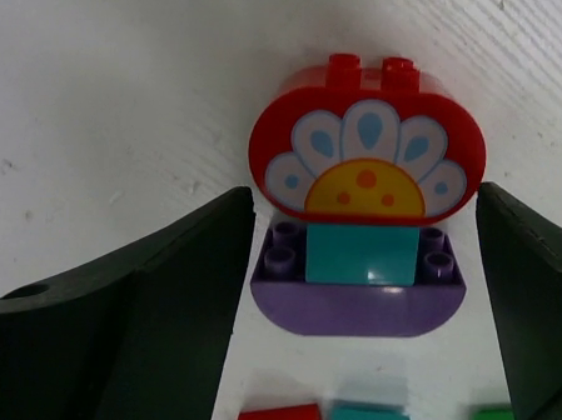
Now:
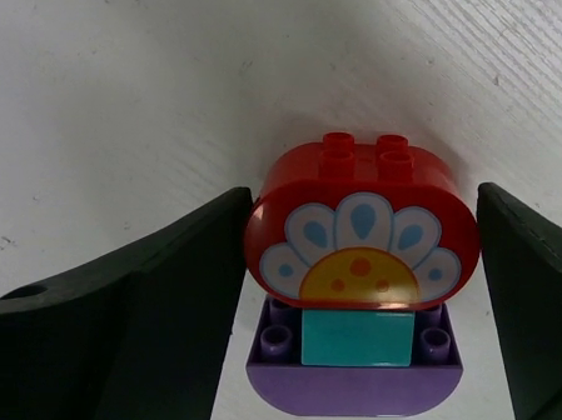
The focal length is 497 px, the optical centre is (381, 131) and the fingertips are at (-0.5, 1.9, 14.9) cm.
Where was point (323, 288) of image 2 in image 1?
[329, 200]
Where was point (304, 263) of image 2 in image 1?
[310, 174]
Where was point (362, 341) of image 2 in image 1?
[367, 259]
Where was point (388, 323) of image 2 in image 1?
[393, 239]
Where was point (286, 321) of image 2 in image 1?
[289, 245]
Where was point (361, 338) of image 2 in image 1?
[365, 255]
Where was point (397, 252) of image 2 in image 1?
[403, 164]
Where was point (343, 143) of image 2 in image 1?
[348, 62]
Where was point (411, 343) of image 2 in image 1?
[415, 262]
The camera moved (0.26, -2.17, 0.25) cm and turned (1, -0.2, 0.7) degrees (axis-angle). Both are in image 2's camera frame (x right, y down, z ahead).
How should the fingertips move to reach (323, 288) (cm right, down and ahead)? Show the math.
In image 1: (329, 200)
Lens distortion: small
Corrected for the turn = (329, 200) rotated by (-1, 0.2, -0.7) degrees = (332, 209)
Parallax in y = 209 - 288 = -79 px
Pixels from centre = 209 - 131 = 78 px
Depth = (focal length · move down - pixels from centre · move ahead) / parallax = (497 · (-2.17) - 78 · 0.25) / (-79) = (-1078.49 - 19.5) / (-79) = -1097.99 / (-79) = 13.9 cm
Right of the camera = (x - centre x) · depth / focal length = (323 - 381) · 13.9 / 497 = -1.6 cm
Down from the camera = (y - centre y) · depth / focal length = (288 - 131) · 13.9 / 497 = 4.4 cm
From the fingertips = (right, down, depth) - fingertips = (-1.6, 4.4, 13.9) - (-0.5, 1.9, 14.9) = (-1.1, 2.5, -1.0) cm
Would closing now pinch that exact spot? maybe
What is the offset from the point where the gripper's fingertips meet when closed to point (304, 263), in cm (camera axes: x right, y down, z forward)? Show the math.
In image 1: (310, 174)
Lens distortion: small
Corrected for the turn = (310, 174) rotated by (-1, 0.2, -0.7) degrees = (312, 184)
Parallax in y = 184 - 263 = -79 px
Pixels from centre = 184 - 131 = 53 px
Depth = (focal length · move down - pixels from centre · move ahead) / parallax = (497 · (-2.17) - 53 · 0.25) / (-79) = (-1078.49 - 13.25) / (-79) = -1091.74 / (-79) = 13.8 cm
Right of the camera = (x - centre x) · depth / focal length = (304 - 381) · 13.8 / 497 = -2.1 cm
Down from the camera = (y - centre y) · depth / focal length = (263 - 131) · 13.8 / 497 = 3.7 cm
From the fingertips = (right, down, depth) - fingertips = (-2.1, 3.7, 13.8) - (-0.5, 1.9, 14.9) = (-1.6, 1.8, -1.1) cm
Would closing now pinch that exact spot? yes
